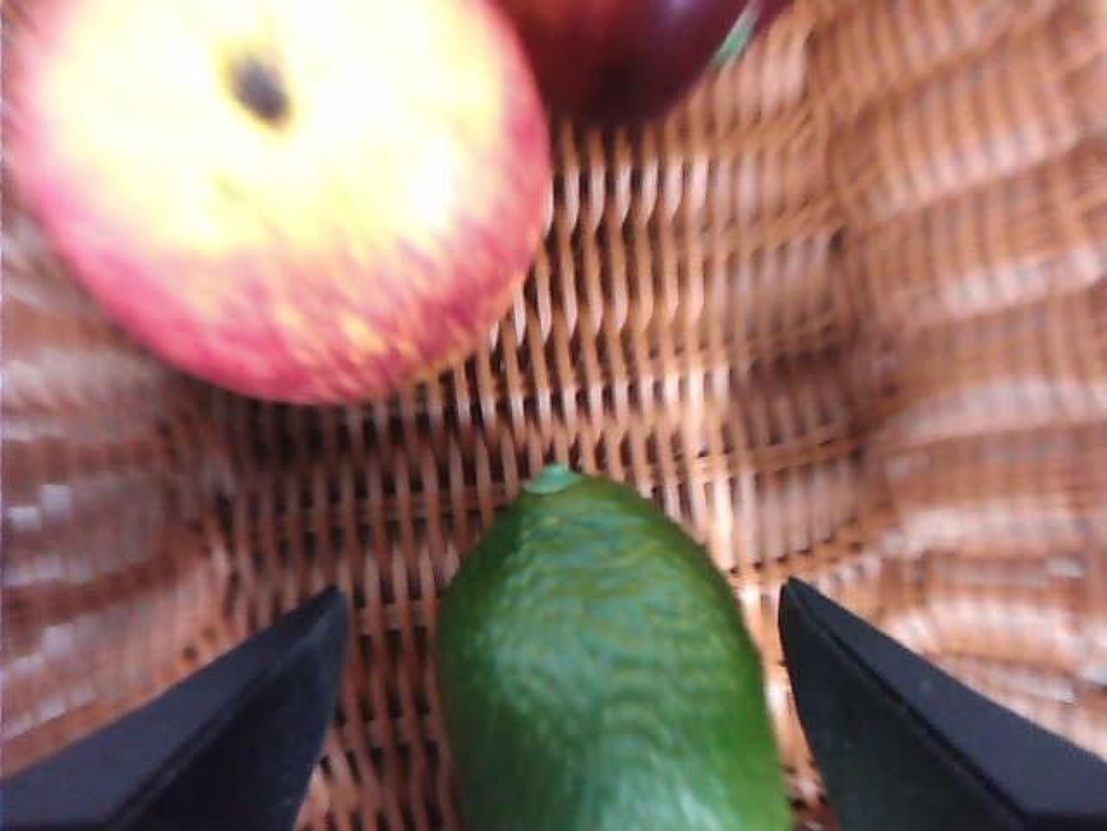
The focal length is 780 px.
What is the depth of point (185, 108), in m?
0.09
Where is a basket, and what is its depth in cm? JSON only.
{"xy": [727, 399], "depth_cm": 16.5}
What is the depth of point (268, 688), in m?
0.10
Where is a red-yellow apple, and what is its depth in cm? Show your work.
Location: (279, 193)
Edge pixels: (30, 201), (547, 201)
Apparent span = 547 - 30 = 517 px
Physical span ≈ 6.7 cm
Depth = focal length · physical span / apparent span = 780 · 6.7 / 517 = 10.1 cm
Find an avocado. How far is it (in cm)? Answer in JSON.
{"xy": [597, 677], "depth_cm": 10.9}
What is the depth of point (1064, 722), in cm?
13.1
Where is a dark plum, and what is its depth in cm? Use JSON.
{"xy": [623, 42], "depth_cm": 12.1}
